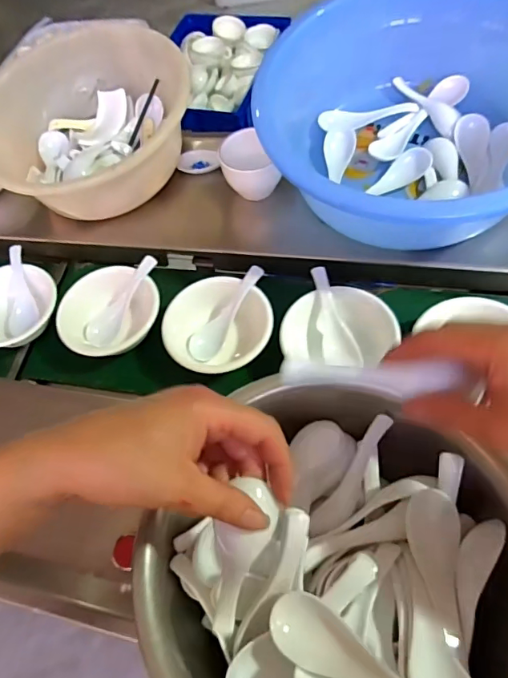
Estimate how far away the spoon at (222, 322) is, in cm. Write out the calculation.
Edges: (263, 273), (190, 356)
Physical size parallel to the image plane ≈ 12.0 cm
Size in the image = √((263 − 190)² + (356 − 273)²) = 111 px
Focal length ≈ 480 px
Distance = focal length × physical size / size in the image = 480 × 12.0 / 111 = 51.9 cm
